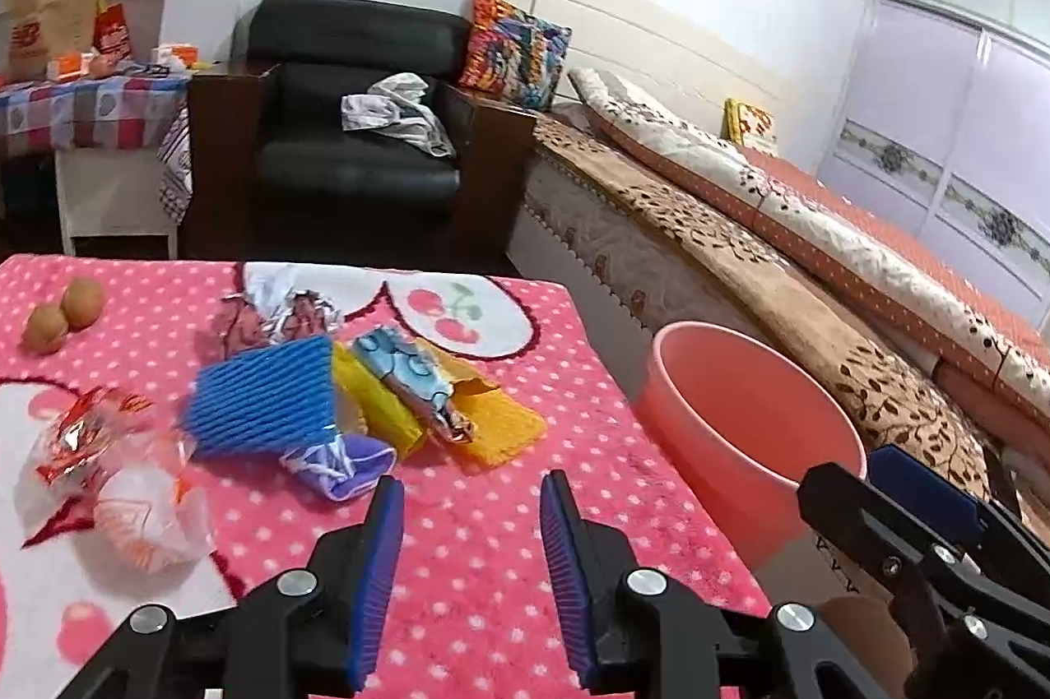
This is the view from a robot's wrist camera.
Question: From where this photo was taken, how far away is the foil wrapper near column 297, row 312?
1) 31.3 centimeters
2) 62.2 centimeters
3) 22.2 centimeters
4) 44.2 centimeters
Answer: 1)

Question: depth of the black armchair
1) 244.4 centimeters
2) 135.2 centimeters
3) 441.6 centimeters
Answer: 2)

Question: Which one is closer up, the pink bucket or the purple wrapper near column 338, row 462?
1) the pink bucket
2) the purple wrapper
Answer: 2)

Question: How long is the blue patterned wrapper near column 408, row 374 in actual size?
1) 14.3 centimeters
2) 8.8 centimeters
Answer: 2)

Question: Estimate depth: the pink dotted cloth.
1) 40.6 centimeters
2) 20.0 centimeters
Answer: 2)

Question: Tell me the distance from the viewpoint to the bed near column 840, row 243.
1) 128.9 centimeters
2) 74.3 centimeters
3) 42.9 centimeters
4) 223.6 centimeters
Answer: 2)

